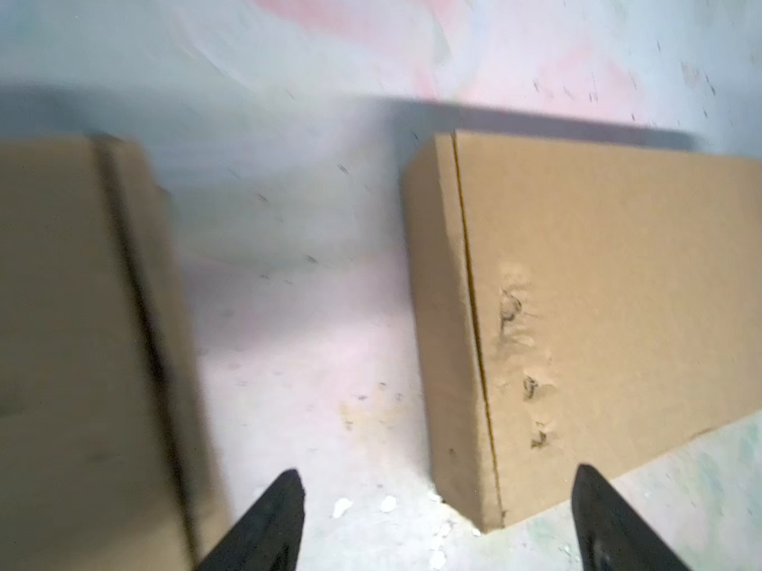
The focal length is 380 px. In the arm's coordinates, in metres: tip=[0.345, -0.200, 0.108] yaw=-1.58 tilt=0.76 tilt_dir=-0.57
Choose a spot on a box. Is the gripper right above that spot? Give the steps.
Box: pixel (604, 295)
Going straight down, the gripper lands at: (334, 409)
Offset right in the picture ~ 0.125 m
Offset up in the picture ~ 0.051 m
Picture right, in the arm's axes = (cos(yaw), sin(yaw)) = (cos(-1.58), sin(-1.58)) = (-0.009, -1.000)
Picture up, in the arm's axes = (-sin(yaw), cos(yaw)) = (1.000, -0.009)
Move = offset right * picture right + offset up * picture up = 0.125 * (-0.009, -1.000) + 0.051 * (1.000, -0.009) = (0.050, -0.125) m
New position = tip + move = (0.345, -0.200) + (0.050, -0.125) = (0.395, -0.325) m
Length of the move = sqrt(0.050**2 + (-0.125)**2) = 0.135 m
Lined up (within 0.02 m)? 0.135 >= 0.02, so no
